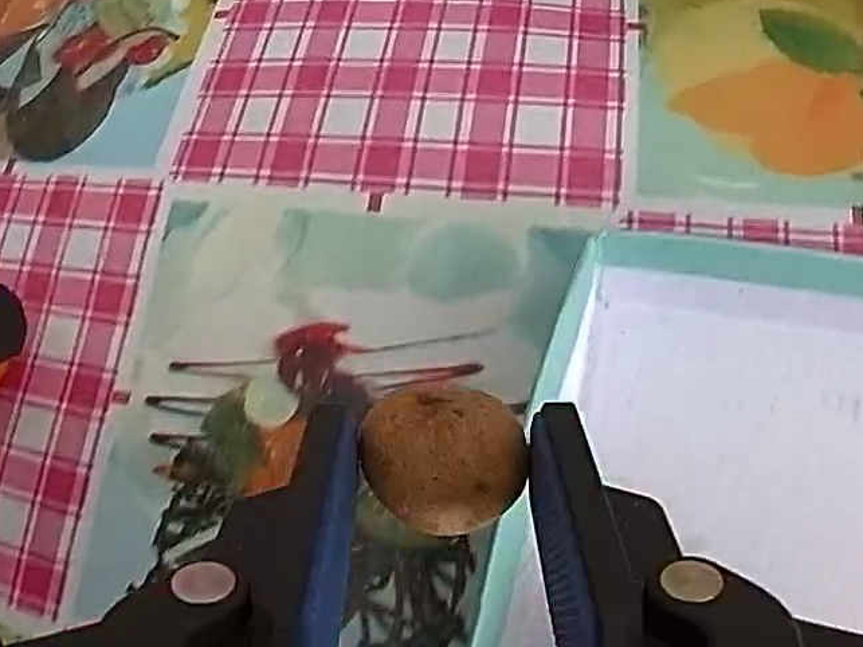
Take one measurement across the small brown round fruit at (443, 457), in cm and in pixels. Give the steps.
True span ~ 2.2 cm
Edges: (443, 385), (443, 536)
Apparent span = 536 - 385 = 151 px
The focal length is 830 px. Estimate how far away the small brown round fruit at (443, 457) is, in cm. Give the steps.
Distance = focal length * true span / apparent span = 830 * 2.2 / 151 = 12.1 cm
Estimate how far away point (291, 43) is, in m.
0.23
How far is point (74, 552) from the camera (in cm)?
17.4
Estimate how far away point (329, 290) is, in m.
0.20
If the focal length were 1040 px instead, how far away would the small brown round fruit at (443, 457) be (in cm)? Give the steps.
Distance = focal length * true span / apparent span = 1040 * 2.2 / 151 = 15.2 cm
